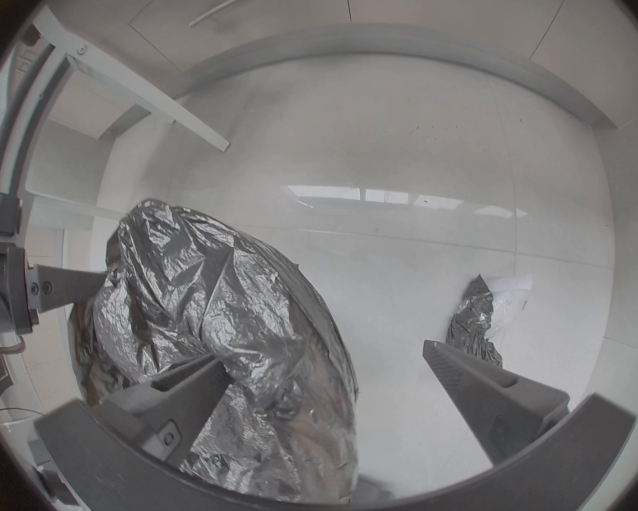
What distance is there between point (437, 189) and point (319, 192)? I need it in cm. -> roughly 20 cm
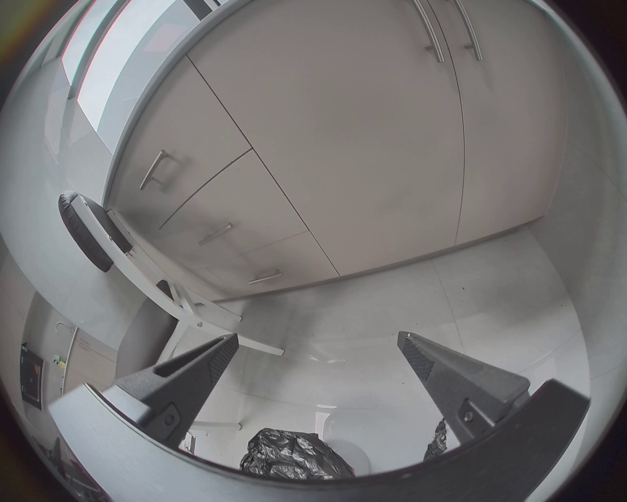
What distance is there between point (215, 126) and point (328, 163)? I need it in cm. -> roughly 22 cm
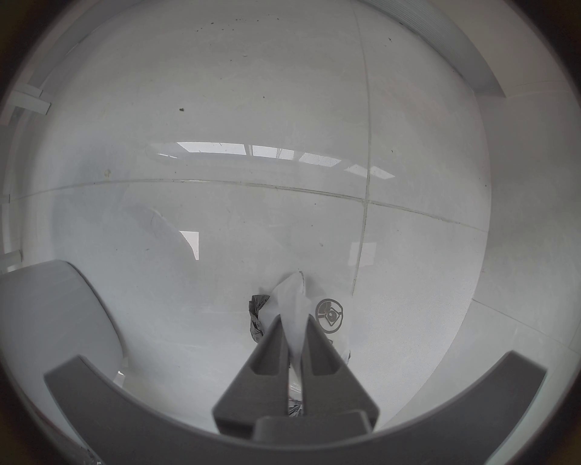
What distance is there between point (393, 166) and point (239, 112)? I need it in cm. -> roughly 17 cm
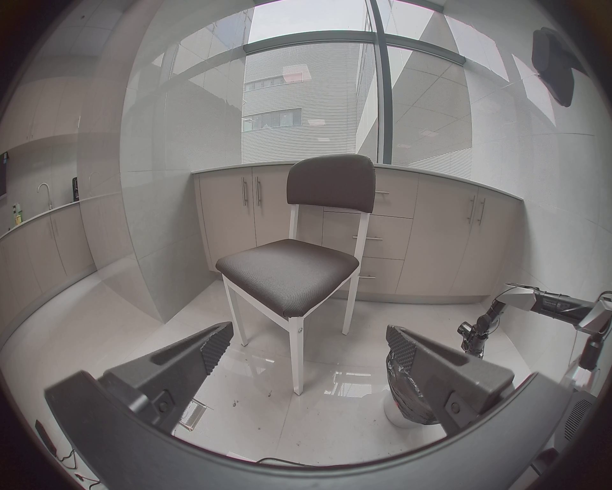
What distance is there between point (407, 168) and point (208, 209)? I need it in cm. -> roughly 110 cm
